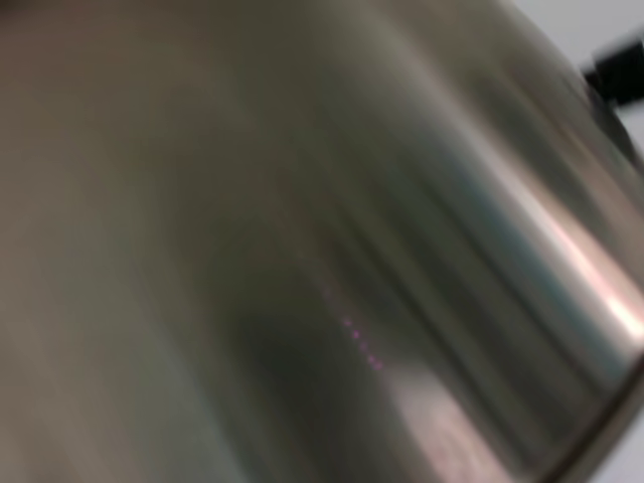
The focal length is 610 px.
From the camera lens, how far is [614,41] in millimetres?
626

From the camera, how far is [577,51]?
649 millimetres

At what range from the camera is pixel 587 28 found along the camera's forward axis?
25.41 inches
